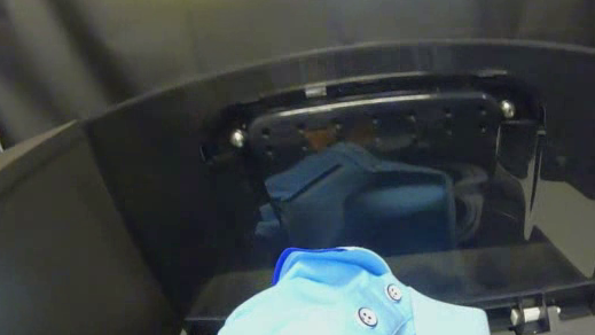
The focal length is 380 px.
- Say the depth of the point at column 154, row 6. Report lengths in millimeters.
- The distance from the camera to the point at column 154, row 6 is 709 mm.
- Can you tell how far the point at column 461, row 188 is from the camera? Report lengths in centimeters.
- From the viewpoint of this photo, the point at column 461, row 188 is 20.7 cm away.
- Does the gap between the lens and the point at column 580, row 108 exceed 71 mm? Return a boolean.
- True
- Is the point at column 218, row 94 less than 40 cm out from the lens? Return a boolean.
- True
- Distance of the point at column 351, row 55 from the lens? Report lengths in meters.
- The point at column 351, row 55 sits 0.187 m from the camera.
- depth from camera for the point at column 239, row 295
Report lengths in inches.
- The point at column 239, row 295 sits 10.5 in from the camera.
